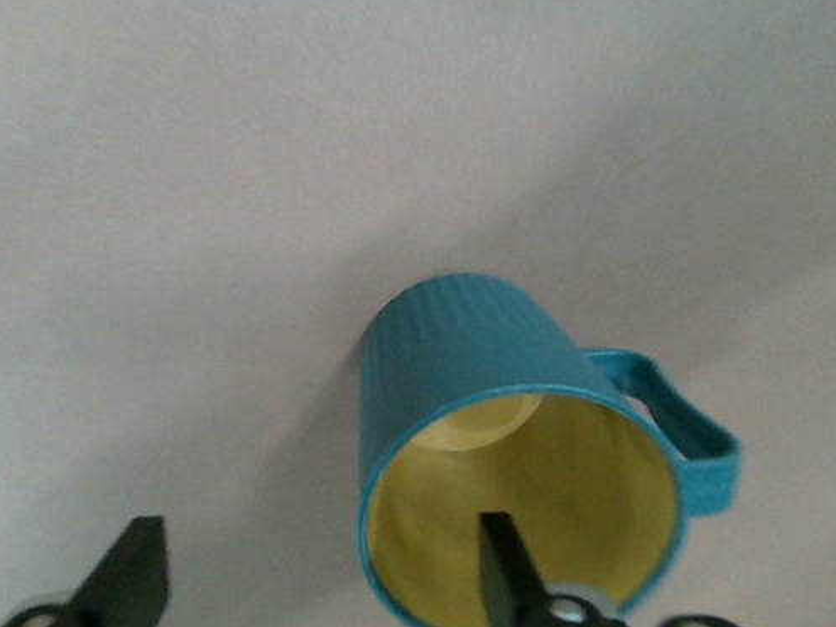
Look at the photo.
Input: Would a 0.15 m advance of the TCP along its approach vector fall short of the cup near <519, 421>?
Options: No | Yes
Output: No
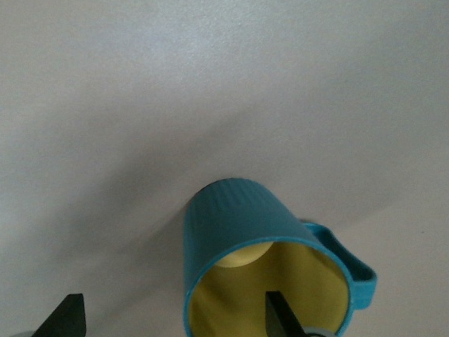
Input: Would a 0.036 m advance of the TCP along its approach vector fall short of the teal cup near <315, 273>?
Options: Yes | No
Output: No
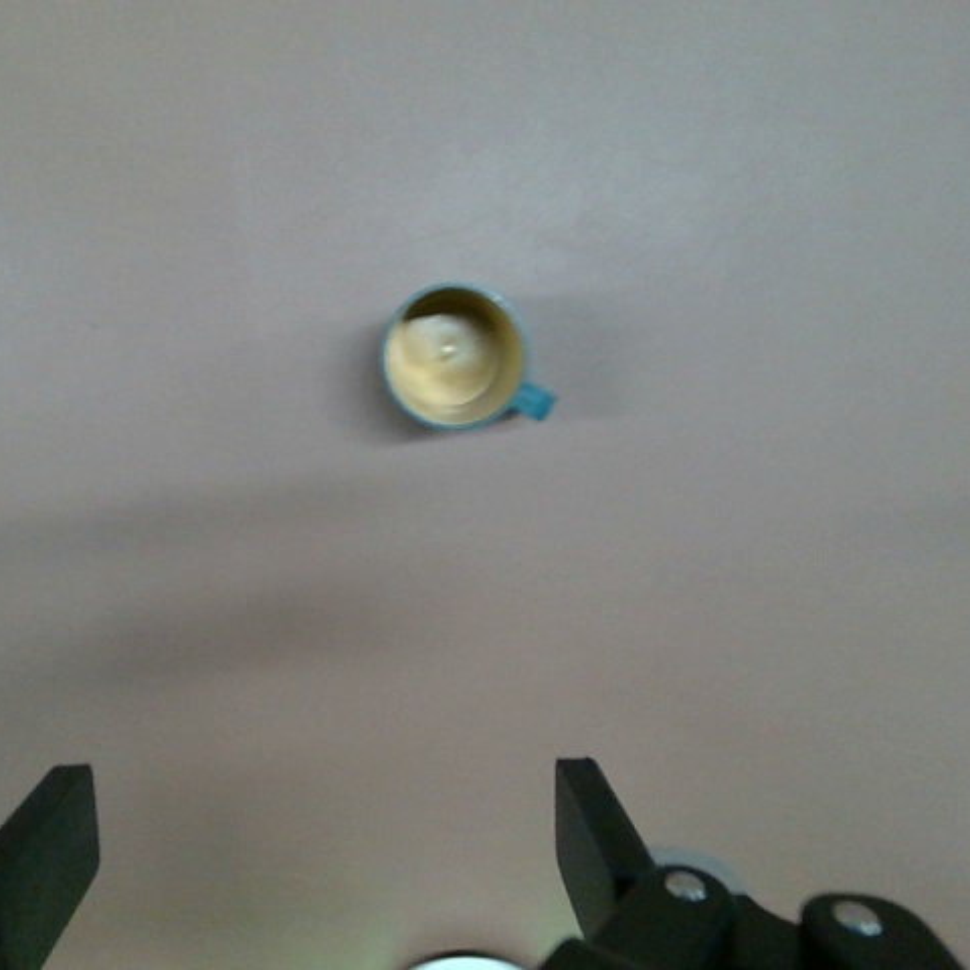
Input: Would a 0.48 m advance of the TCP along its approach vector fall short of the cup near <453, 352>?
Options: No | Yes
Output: No
